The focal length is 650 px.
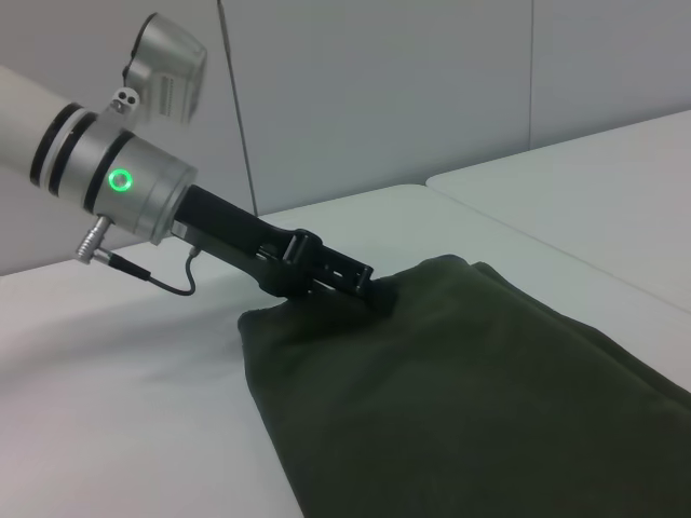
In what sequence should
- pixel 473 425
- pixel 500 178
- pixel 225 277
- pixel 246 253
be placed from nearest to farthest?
pixel 473 425, pixel 246 253, pixel 225 277, pixel 500 178

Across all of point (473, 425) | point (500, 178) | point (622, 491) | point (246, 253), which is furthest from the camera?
point (500, 178)

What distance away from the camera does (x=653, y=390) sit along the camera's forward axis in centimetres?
39.7

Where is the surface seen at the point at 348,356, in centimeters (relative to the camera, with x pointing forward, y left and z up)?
(45.7, 0.3, -6.7)

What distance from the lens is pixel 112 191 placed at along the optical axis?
1.374 feet

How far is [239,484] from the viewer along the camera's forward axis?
0.363 metres

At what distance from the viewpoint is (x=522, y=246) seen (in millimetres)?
608

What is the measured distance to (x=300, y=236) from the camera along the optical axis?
1.553ft

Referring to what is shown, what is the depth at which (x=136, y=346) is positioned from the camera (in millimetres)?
513

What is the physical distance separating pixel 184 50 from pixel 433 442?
303mm

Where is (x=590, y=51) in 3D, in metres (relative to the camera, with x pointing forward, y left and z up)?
(0.872, -0.315, 0.278)

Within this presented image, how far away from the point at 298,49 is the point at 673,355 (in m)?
0.484

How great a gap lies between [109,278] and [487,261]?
35.8 centimetres

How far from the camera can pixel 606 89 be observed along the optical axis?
0.909m

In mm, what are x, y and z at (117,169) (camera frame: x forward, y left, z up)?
(417, 149, 58)

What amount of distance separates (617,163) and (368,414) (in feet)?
1.794

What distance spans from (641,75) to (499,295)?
57.3 centimetres

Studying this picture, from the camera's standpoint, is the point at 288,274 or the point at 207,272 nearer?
the point at 288,274

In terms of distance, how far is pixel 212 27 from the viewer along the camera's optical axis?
2.184ft

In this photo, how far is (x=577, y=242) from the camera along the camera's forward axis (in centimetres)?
60.5

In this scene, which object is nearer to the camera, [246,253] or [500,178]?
[246,253]

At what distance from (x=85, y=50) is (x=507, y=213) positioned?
1.465 ft
